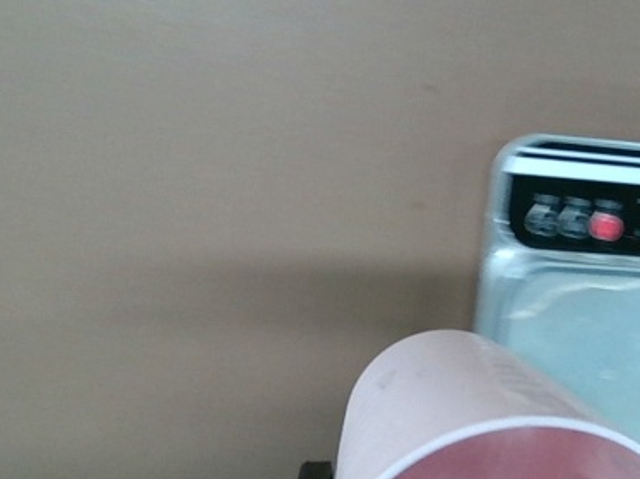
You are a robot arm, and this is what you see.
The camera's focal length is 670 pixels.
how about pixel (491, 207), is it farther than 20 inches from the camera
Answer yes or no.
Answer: no
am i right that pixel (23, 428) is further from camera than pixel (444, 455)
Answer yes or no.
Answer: yes
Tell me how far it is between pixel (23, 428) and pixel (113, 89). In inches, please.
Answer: 6.6 inches
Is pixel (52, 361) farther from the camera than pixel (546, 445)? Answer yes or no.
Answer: yes
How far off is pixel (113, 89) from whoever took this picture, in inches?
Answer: 11.6 inches
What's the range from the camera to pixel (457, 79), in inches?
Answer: 11.6 inches
